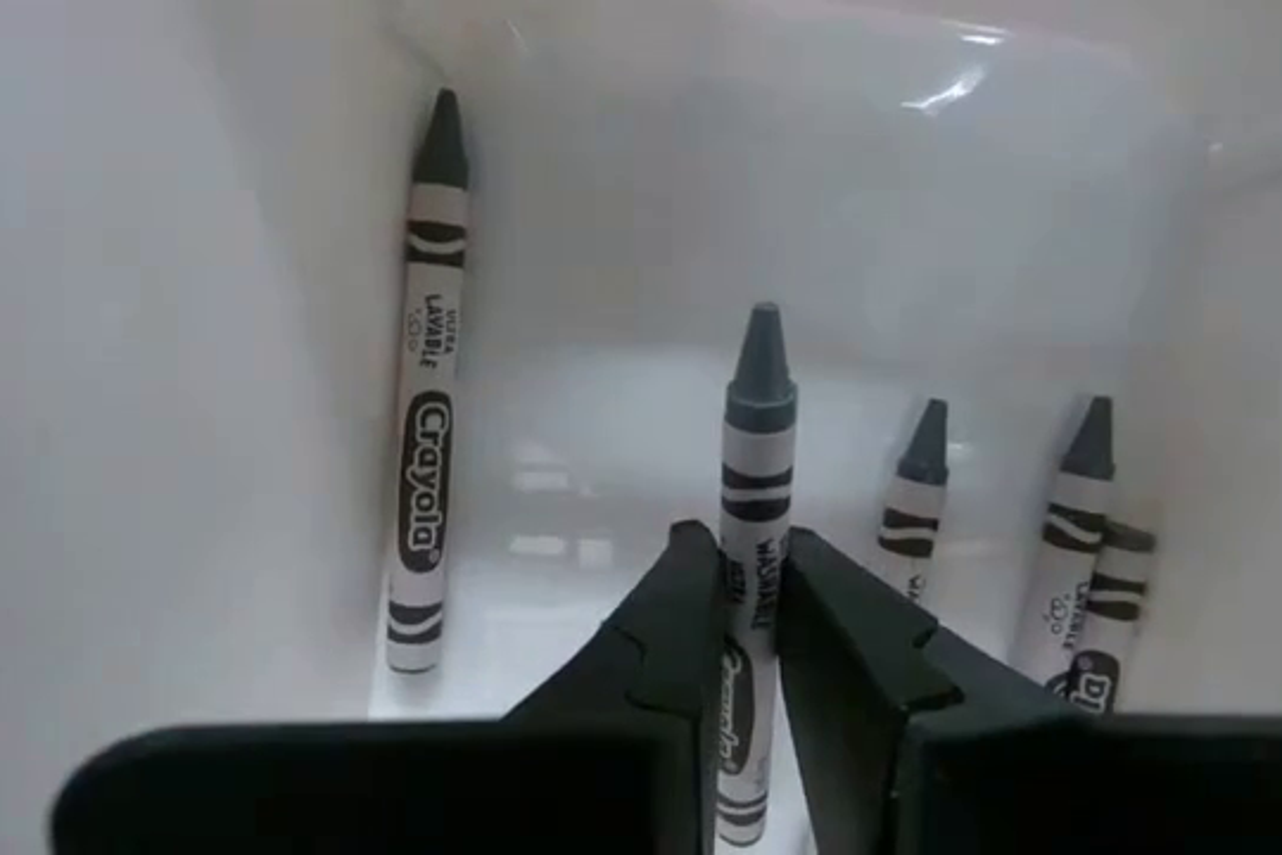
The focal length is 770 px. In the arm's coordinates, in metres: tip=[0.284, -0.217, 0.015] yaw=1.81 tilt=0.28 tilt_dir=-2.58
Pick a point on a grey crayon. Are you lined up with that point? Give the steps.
Grey crayon: pixel (758, 407)
Going straight down, the gripper lands at: (760, 531)
Error right in the image ≈ -0.001 m
Error up in the image ≈ 0.022 m
Image right, in the arm's axes = (cos(yaw), sin(yaw)) = (cos(1.81), sin(1.81)) = (-0.237, 0.972)
Image up, in the arm's axes = (-sin(yaw), cos(yaw)) = (-0.972, -0.237)
Move = error right · image right + error up · image up = -0.001 · (-0.237, 0.972) + 0.022 · (-0.972, -0.237) = (-0.021, -0.006) m
Target = tip + move = (0.284, -0.217) + (-0.021, -0.006) = (0.263, -0.223) m
Distance to move = √((-0.021)² + (-0.006)²) = 0.022 m
Lined up (within 0.02 m)? 0.022 ≥ 0.02, so no
